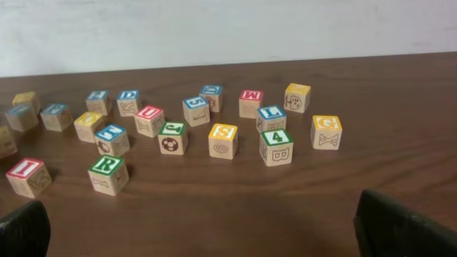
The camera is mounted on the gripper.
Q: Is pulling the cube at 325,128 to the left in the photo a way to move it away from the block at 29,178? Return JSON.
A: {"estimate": "no"}
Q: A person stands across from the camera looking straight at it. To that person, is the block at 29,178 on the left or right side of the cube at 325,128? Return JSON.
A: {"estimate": "right"}
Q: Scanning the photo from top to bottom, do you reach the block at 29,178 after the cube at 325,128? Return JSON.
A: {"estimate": "yes"}
